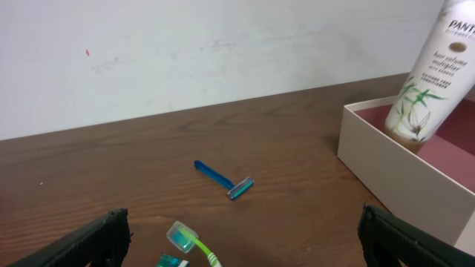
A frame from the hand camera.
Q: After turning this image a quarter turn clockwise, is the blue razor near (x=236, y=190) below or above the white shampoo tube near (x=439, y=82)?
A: Above
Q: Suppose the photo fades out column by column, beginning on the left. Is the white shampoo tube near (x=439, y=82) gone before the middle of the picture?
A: No
